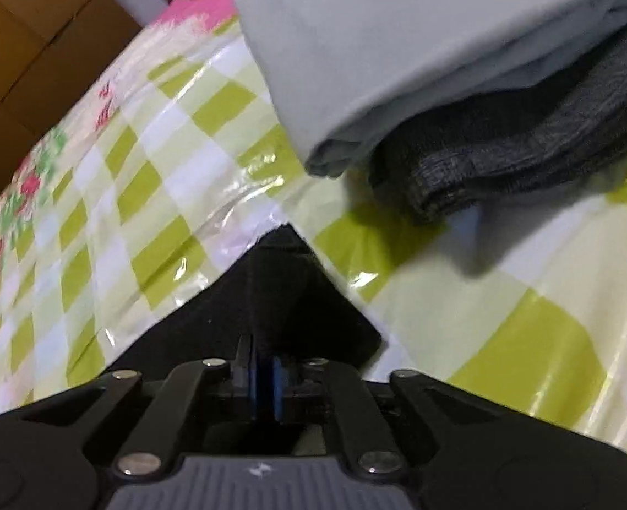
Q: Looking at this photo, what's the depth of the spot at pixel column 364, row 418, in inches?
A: 2.8 inches
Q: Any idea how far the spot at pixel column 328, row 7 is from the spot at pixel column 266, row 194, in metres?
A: 0.126 metres
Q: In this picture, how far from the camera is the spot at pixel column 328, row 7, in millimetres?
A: 202 millimetres
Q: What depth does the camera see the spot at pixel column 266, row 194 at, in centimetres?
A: 26.7 centimetres
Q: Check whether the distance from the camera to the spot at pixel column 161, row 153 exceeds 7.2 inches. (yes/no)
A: Yes
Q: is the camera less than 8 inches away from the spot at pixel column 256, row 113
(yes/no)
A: No
